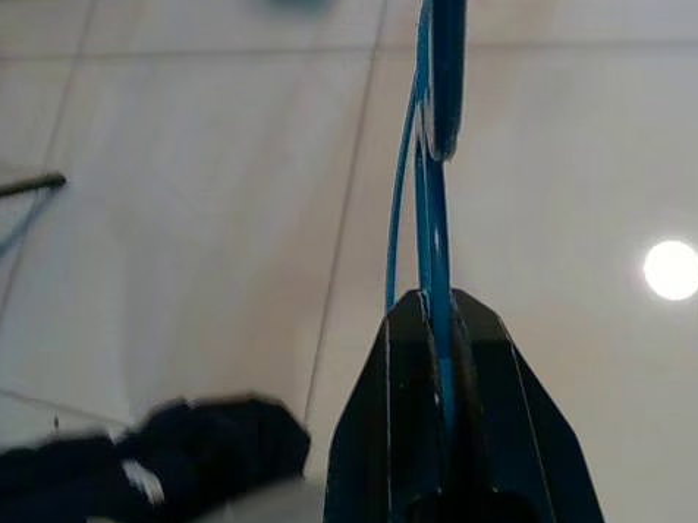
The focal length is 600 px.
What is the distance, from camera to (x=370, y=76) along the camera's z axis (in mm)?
842

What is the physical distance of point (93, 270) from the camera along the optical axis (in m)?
0.97

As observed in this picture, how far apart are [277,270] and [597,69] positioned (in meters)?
0.52

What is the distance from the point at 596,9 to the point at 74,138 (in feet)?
2.85

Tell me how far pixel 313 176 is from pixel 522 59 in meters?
0.33

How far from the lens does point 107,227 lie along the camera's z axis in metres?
0.97

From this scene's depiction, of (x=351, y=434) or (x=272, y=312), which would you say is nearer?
(x=351, y=434)

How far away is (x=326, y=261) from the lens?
82.3 centimetres

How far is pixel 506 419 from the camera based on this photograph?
0.07 meters

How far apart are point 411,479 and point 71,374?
0.99 m

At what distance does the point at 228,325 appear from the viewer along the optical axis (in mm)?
861

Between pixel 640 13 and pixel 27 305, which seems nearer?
pixel 640 13

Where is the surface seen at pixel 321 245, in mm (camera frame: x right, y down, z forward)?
(-38, -23, 829)

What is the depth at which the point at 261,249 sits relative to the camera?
86.1 cm

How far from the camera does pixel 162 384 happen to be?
88.3cm

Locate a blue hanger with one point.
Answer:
[439,104]

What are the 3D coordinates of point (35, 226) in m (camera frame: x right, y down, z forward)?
(-0.535, -0.062, 1.039)
